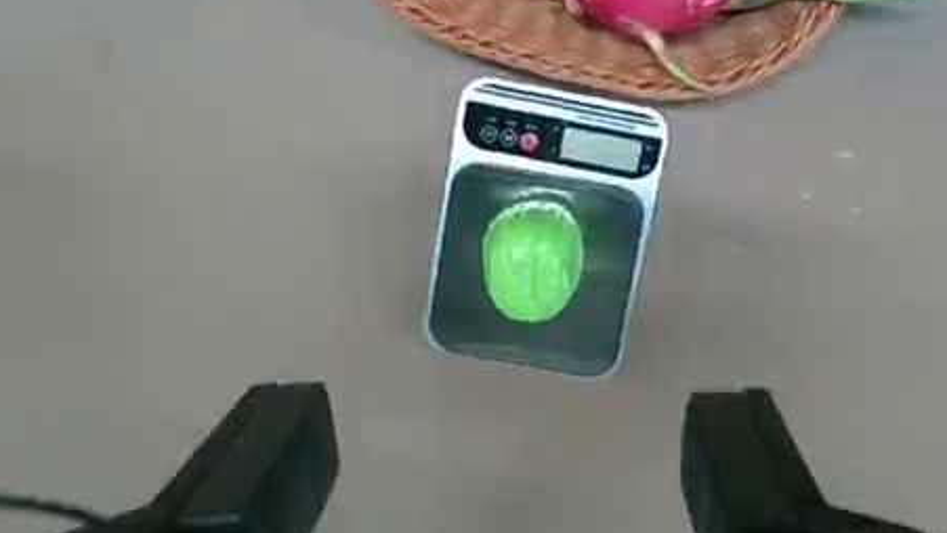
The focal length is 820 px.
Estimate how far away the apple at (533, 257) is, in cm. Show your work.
True size ≈ 7.9 cm
Edges: (533, 202), (533, 322)
Size in pixels = 322 - 202 = 120 px
Depth = focal length × true size / size in pixels = 820 × 7.9 / 120 = 54.0 cm
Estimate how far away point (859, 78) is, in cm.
57.7
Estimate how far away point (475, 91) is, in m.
0.571
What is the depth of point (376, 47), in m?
0.586
